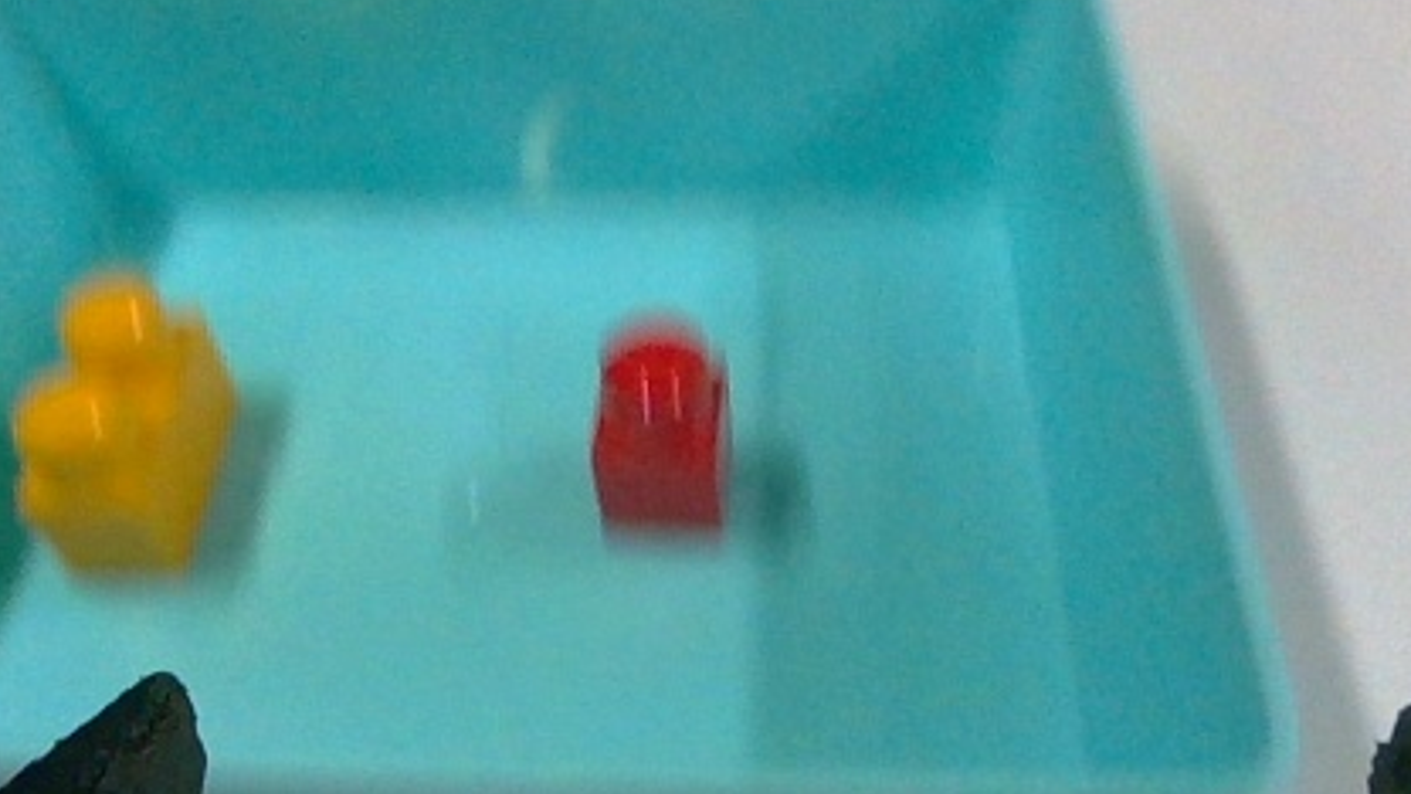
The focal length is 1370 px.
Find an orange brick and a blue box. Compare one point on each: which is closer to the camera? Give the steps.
Orange brick: pixel (120, 436), depth ≈ 32.2 cm
Blue box: pixel (1148, 303), depth ≈ 27.0 cm
Depths: 27.0 < 32.2
Closer: blue box
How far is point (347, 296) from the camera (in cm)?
38.9
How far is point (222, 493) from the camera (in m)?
0.354
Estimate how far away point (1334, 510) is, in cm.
32.7
